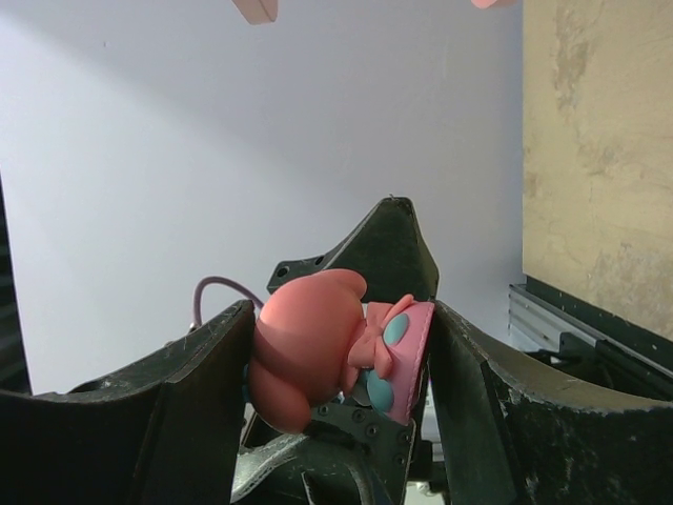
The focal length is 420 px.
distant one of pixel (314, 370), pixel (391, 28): pixel (391, 28)
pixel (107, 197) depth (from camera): 73.5 centimetres
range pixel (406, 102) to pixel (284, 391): 66.7 centimetres
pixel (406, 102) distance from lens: 69.8 centimetres
